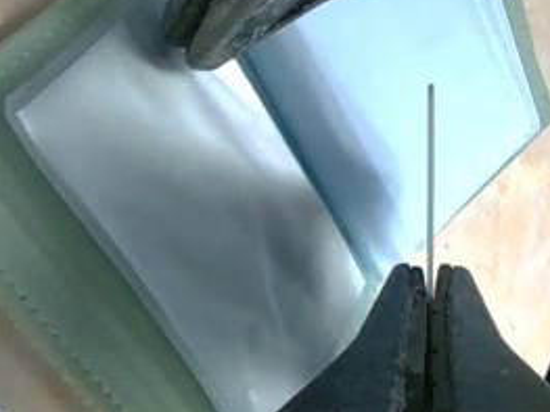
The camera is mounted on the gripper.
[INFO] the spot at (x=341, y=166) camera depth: 215 mm
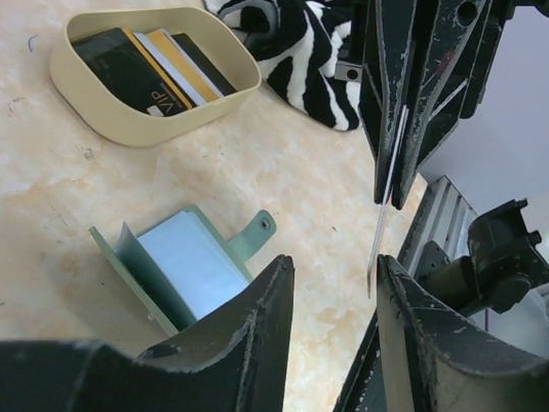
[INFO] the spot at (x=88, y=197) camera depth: 316 mm
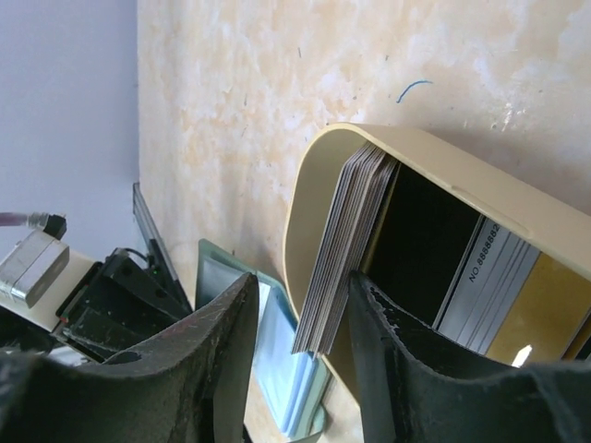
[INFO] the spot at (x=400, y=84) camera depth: 182 mm
